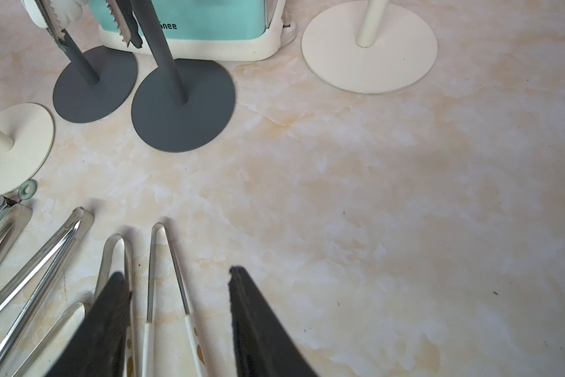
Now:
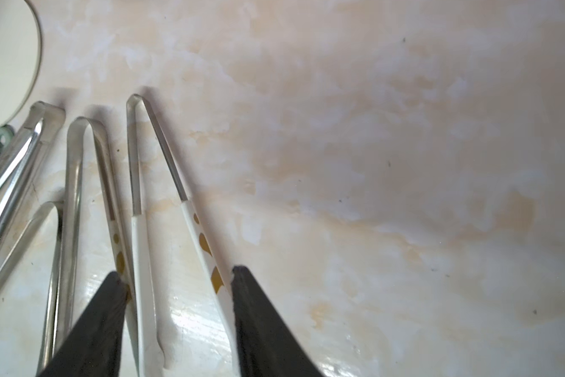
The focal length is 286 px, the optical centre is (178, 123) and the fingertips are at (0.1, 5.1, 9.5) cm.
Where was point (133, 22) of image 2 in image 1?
[163, 168]
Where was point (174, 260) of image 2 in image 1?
[173, 371]
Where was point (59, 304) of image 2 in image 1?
out of view
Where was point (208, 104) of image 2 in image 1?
[211, 238]
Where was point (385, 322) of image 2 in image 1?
out of view
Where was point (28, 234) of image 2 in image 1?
[53, 331]
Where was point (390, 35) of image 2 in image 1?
[335, 207]
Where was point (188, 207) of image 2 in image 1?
[190, 321]
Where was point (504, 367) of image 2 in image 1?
out of view
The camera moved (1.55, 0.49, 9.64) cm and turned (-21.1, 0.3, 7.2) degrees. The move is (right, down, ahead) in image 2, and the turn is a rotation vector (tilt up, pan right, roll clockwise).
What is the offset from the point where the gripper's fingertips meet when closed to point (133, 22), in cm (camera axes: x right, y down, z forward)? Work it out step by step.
Same point in image 1: (163, 168)
Lens distortion: small, but non-square pixels can throw off triangulation
Depth by eye: about 23.6 cm
Right of the camera: about -3.6 cm
Down from the camera: about -7.8 cm
From the fingertips = (right, down, depth) - fingertips = (-3.6, -7.8, 23.6) - (0.1, 5.1, 9.5) = (-3.7, -12.9, 14.1) cm
If I closed now, would that point be between the fingertips? no
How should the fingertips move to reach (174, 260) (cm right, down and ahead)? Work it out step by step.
Same point in image 1: (173, 371)
Lens distortion: small, but non-square pixels can throw off triangulation
Depth by eye: about 19.8 cm
Right of the camera: about -0.3 cm
Down from the camera: about 8.8 cm
From the fingertips = (right, down, depth) - fingertips = (-0.3, 8.8, 19.8) - (0.1, 5.1, 9.5) = (-0.4, 3.7, 10.3) cm
If I closed now, would that point be between the fingertips? no
